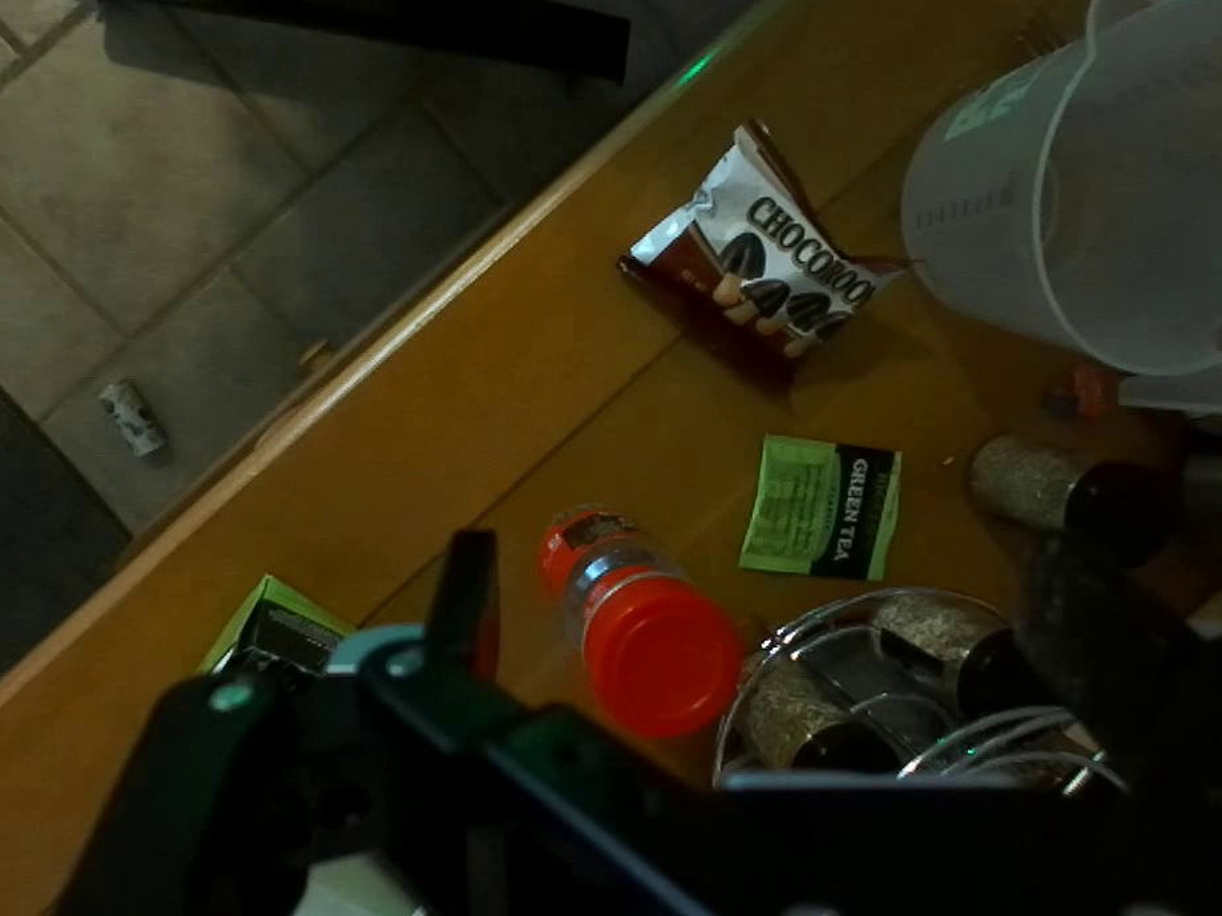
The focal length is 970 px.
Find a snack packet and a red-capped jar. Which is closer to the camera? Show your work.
Snack packet: at (741, 266), depth ≈ 41.9 cm
Red-capped jar: at (653, 634), depth ≈ 33.2 cm
Comparison: 33.2 < 41.9
Answer: red-capped jar
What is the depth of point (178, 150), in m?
1.22
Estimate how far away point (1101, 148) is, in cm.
45.8
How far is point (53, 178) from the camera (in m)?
1.21
